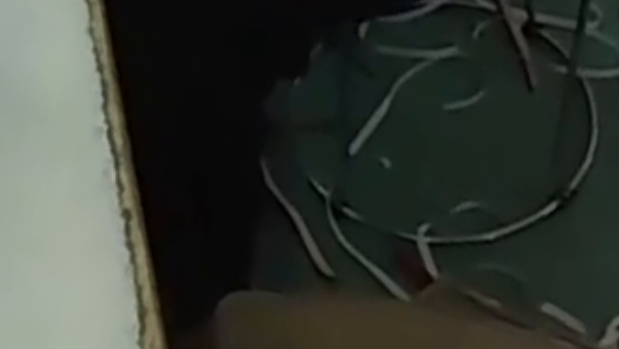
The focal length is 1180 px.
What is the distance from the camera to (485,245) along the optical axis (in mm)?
1289

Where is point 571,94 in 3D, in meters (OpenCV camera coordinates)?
(0.312, -0.096, 1.400)

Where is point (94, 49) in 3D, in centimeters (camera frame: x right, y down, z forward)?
(-8.2, -4.7, 44.7)

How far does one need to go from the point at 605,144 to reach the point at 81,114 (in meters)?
1.030

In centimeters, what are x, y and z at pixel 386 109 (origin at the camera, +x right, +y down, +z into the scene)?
(8.9, -7.5, 135.3)

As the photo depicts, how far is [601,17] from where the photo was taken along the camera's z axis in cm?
145.8

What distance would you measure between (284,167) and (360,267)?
13.9 centimetres

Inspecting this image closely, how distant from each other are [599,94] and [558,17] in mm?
116

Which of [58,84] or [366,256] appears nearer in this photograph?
[58,84]

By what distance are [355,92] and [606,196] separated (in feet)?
1.005

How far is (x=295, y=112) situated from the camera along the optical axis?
51.71 inches

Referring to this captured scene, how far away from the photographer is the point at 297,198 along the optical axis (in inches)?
51.22

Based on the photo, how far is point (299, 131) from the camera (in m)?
1.316

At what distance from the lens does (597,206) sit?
131.2cm

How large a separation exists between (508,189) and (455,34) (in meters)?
0.210

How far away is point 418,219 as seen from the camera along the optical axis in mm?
1294

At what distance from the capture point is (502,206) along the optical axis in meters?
1.316

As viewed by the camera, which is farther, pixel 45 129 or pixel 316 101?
pixel 316 101

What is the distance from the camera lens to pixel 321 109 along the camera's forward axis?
51.86 inches

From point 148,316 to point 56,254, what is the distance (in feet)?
0.133

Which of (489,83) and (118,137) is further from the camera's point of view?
(489,83)

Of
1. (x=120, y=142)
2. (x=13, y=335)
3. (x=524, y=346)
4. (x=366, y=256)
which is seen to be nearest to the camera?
(x=13, y=335)

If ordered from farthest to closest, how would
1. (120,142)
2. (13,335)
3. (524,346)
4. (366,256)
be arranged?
(366,256) → (524,346) → (120,142) → (13,335)
